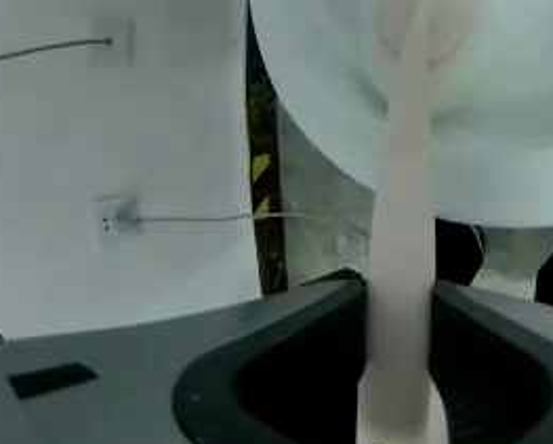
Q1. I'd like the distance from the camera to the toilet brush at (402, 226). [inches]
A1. 4.4 inches

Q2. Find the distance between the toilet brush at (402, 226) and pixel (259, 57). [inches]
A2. 31.1 inches

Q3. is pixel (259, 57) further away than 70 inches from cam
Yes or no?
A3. no

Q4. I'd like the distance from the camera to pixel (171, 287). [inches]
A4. 31.5 inches

